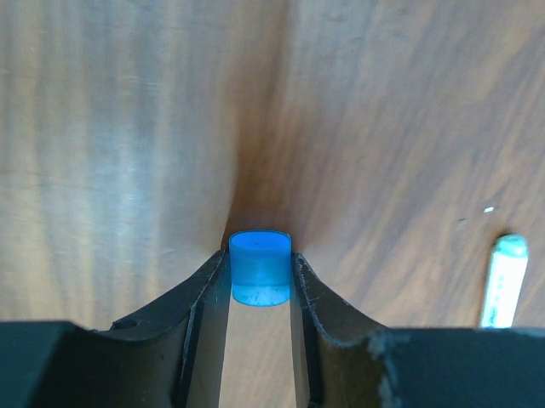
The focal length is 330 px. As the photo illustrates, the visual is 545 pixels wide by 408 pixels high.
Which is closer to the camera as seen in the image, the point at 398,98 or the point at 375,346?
the point at 375,346

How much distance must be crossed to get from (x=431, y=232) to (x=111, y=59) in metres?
0.148

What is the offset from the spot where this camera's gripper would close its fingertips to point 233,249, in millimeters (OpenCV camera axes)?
(-10, -7, -15)

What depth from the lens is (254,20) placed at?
0.355ft

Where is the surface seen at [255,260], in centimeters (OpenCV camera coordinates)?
(-0.9, 2.1, 13.0)

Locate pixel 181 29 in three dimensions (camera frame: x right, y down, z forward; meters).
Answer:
(-0.031, -0.058, 0.107)

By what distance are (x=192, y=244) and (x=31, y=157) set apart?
0.069 m

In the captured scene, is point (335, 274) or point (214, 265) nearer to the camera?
point (214, 265)

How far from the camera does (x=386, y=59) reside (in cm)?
11.7

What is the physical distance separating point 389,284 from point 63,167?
6.08 inches

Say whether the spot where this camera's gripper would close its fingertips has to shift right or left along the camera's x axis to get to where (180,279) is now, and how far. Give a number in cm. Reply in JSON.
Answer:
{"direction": "left", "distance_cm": 3.7}

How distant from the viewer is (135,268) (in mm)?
150

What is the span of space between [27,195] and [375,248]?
149 millimetres

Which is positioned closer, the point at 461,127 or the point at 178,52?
the point at 178,52

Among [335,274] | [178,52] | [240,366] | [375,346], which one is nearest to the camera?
[375,346]

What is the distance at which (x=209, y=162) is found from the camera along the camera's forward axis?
0.425 ft

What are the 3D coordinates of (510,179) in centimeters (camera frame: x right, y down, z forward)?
(10.3, -1.2, 14.5)

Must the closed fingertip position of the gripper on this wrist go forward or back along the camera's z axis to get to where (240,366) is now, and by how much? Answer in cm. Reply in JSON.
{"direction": "forward", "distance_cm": 3.9}

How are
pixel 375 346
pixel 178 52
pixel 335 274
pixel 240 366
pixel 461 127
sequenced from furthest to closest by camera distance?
pixel 240 366 → pixel 335 274 → pixel 461 127 → pixel 178 52 → pixel 375 346

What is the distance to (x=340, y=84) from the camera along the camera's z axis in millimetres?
120

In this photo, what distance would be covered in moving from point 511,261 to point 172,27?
175 mm

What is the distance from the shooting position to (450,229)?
0.155 metres

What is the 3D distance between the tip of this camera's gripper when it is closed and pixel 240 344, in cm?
6.0

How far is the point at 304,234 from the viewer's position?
0.149 metres

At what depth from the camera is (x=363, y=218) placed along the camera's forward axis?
14.8 cm

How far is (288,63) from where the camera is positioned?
11.5 centimetres

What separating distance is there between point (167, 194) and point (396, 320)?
0.449 ft
